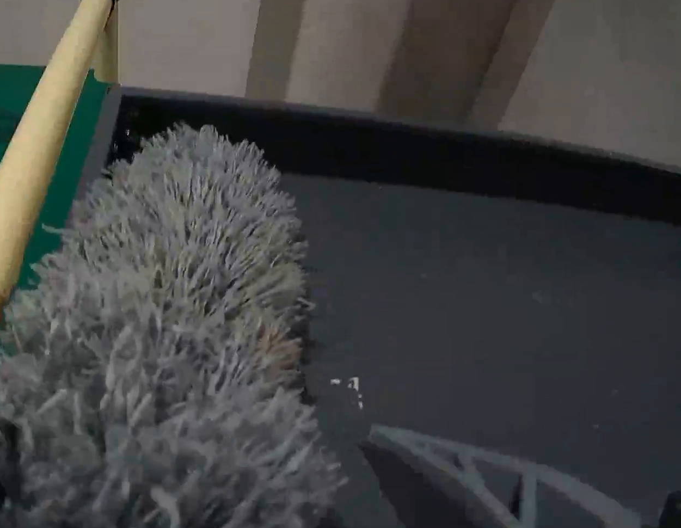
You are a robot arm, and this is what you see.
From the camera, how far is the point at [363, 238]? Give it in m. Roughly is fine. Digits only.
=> 0.39
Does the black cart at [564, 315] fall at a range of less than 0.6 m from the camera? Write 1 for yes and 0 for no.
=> 1
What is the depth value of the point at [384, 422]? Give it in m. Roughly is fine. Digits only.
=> 0.28
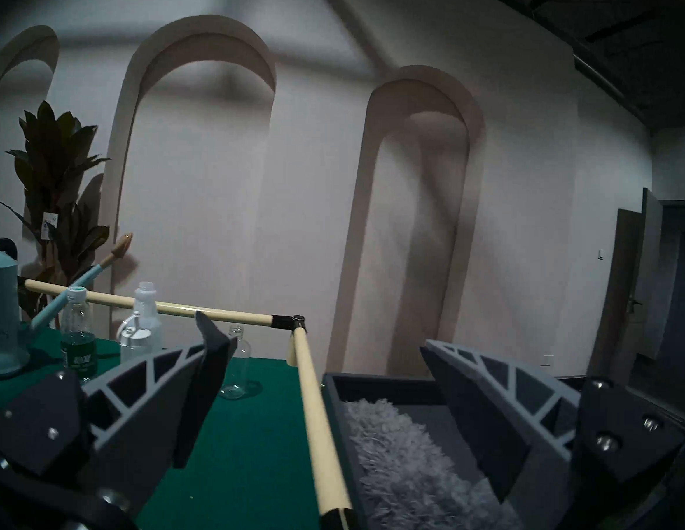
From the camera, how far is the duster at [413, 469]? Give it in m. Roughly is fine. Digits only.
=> 0.24
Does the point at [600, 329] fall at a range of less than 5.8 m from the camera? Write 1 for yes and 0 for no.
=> 1
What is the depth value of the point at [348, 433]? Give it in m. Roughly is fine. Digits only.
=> 0.33
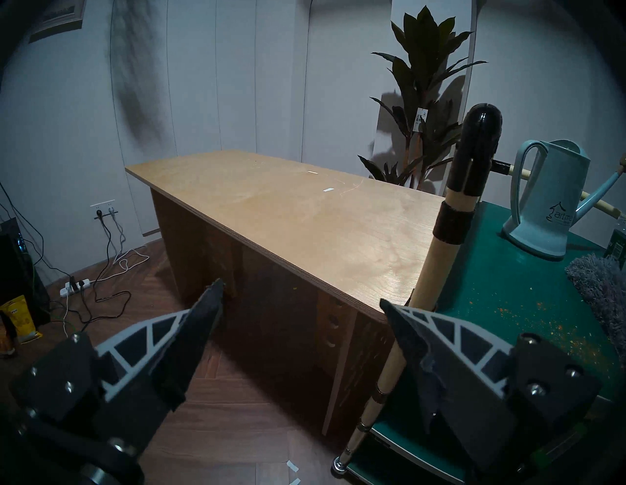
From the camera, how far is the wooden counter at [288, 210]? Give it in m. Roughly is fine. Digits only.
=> 0.57
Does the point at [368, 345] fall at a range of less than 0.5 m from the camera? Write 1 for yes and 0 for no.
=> 0
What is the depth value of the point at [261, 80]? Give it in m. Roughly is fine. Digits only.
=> 2.03
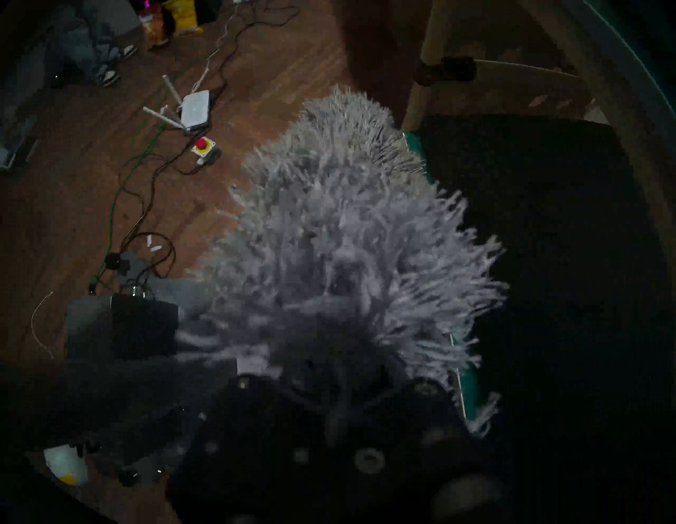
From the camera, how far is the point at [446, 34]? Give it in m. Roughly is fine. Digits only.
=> 0.25
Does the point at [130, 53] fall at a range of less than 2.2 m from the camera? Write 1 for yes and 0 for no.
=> 1
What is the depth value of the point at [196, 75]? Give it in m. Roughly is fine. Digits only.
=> 1.08
